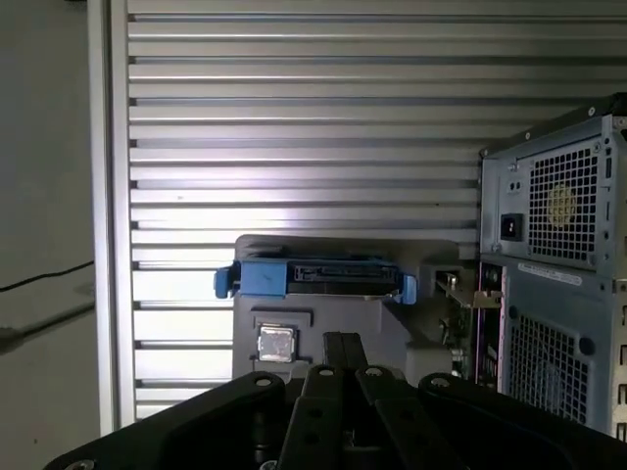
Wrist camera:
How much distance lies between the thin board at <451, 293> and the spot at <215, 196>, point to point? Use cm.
23.3 centimeters.

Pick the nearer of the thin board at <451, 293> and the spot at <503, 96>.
The thin board at <451, 293>.

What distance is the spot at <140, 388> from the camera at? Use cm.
38.5 centimeters.

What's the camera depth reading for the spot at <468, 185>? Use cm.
37.6 centimeters.

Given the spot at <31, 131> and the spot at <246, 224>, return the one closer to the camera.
The spot at <246, 224>.

